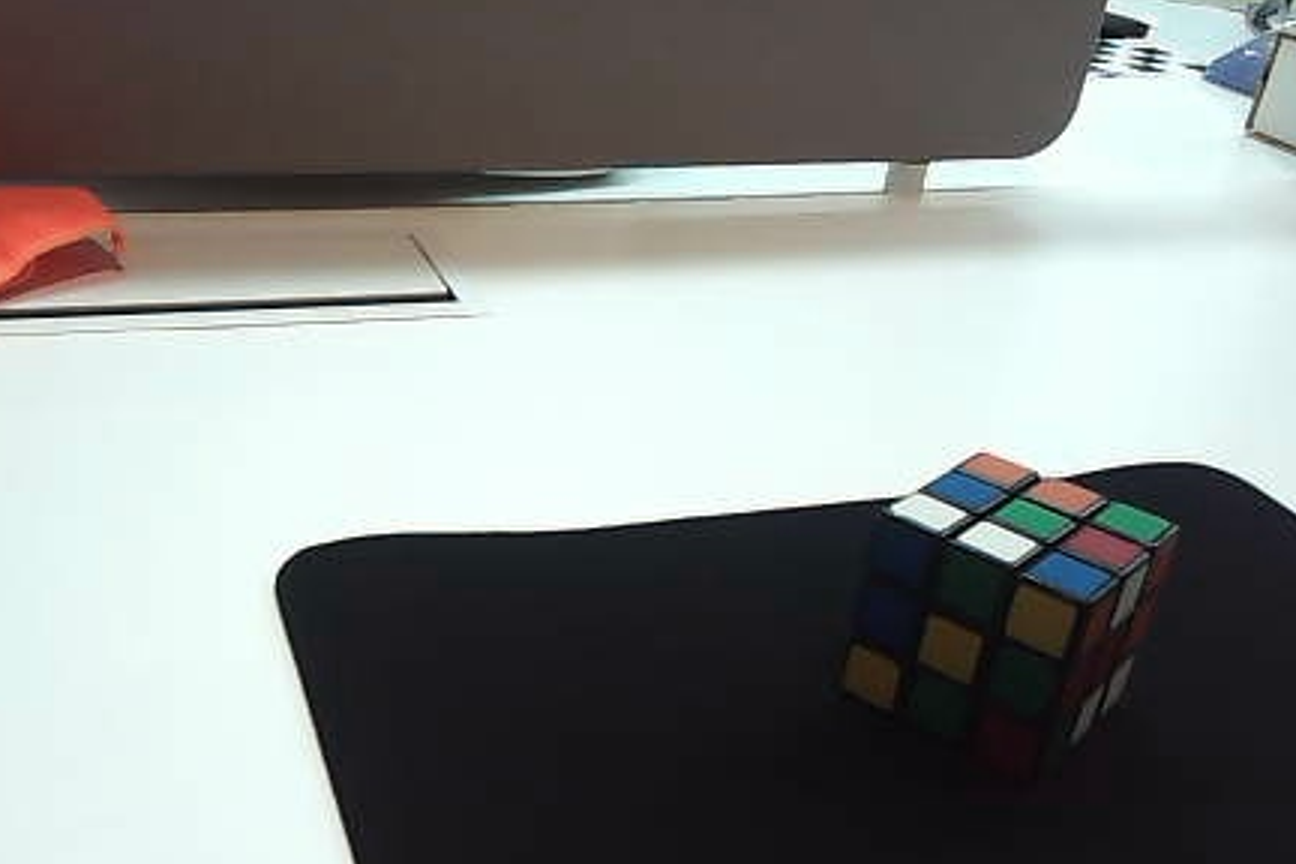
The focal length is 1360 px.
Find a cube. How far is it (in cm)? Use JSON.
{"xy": [1009, 592], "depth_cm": 33.4}
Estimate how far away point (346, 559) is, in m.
0.424
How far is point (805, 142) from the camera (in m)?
0.772
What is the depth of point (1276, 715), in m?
0.387
